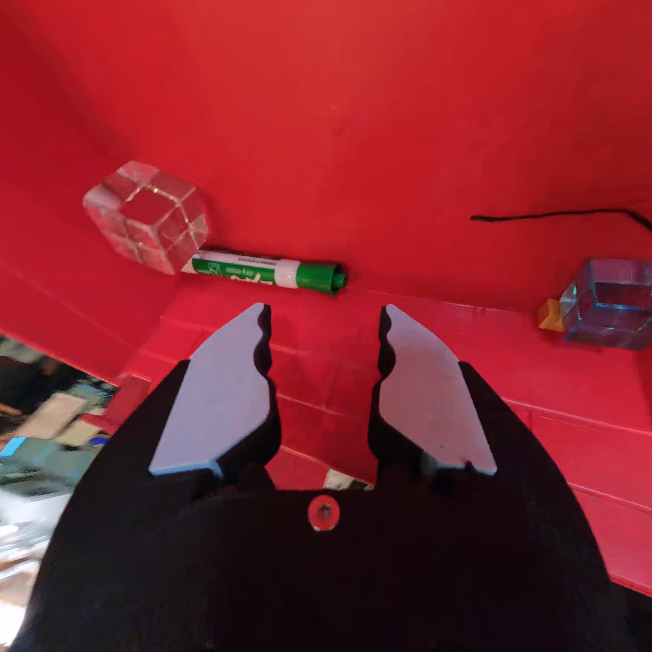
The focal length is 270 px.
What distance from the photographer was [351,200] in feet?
0.403

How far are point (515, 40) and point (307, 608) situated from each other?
127mm

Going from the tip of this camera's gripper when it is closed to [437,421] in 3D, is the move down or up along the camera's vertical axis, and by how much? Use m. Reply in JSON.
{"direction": "down", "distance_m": 0.034}

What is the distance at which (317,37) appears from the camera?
3.23 inches

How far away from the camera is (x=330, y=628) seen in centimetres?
3.8

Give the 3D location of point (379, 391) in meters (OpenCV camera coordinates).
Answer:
(0.016, 0.019, 0.080)

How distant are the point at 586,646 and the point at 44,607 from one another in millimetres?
79

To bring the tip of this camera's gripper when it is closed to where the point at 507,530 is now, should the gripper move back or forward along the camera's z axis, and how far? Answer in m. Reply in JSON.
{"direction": "back", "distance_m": 0.093}

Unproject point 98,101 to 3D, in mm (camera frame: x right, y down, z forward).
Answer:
(-103, -102, 124)

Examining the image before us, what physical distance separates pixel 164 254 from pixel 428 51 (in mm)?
136

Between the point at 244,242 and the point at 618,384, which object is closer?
the point at 618,384

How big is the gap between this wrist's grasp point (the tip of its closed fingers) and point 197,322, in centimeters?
10.0

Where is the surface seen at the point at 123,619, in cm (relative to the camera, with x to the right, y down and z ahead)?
(-2.8, 4.1, 3.8)

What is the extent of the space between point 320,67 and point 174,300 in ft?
0.570

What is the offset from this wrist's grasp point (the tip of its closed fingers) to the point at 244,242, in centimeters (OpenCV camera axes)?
(-5.1, -4.3, 2.9)

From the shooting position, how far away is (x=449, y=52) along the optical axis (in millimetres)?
75

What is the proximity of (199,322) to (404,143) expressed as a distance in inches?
6.30

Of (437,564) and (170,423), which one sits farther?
(170,423)

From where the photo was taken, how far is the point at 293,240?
0.156m

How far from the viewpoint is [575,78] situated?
71mm

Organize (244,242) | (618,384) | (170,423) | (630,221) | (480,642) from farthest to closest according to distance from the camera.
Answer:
(244,242) > (618,384) > (630,221) > (170,423) > (480,642)

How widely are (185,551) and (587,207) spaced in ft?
0.475

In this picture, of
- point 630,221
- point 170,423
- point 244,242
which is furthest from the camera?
point 244,242

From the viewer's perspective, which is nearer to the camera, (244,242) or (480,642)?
(480,642)

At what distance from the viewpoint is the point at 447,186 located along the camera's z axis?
104 mm

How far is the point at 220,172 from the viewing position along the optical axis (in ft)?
0.444

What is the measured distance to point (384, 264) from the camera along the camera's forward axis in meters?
0.147
